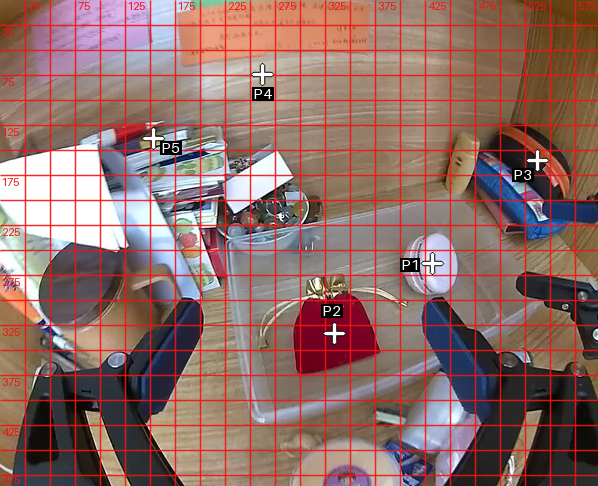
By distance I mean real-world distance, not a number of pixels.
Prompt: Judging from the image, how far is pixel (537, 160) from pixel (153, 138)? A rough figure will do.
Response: ~0.50 m

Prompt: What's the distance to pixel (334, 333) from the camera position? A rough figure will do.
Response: It's roughly 0.24 m from the lens.

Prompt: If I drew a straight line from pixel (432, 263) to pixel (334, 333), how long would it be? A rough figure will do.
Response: 0.12 m or so.

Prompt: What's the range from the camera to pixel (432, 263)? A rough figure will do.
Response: It's 0.25 m away.

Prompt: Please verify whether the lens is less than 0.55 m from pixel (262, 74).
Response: Yes.

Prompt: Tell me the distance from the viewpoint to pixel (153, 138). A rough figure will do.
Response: Its depth is about 0.23 m.

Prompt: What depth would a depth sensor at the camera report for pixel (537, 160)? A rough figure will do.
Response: Approximately 0.29 m.

